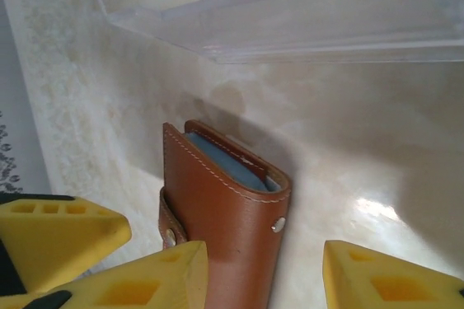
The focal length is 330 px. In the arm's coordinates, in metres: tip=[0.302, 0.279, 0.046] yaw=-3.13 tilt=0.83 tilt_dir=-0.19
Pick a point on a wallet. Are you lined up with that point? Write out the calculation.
Wallet: at (224, 199)
Going straight down, the gripper lands at: (336, 212)
Gap right in the image ≈ -0.036 m
Gap up in the image ≈ -0.002 m
Image right, in the arm's axes = (cos(yaw), sin(yaw)) = (cos(-3.13), sin(-3.13)) = (-1.000, -0.012)
Image up, in the arm's axes = (-sin(yaw), cos(yaw)) = (0.012, -1.000)
Move = gap right × image right + gap up × image up = -0.036 × (-1.000, -0.012) + (-0.002) × (0.012, -1.000) = (0.036, 0.002) m
Goal = tip + move = (0.302, 0.279) + (0.036, 0.002) = (0.338, 0.281) m
Length of the move = √(0.036² + 0.002²) = 0.036 m
Lined up (within 0.02 m)? 0.036 ≥ 0.02, so no
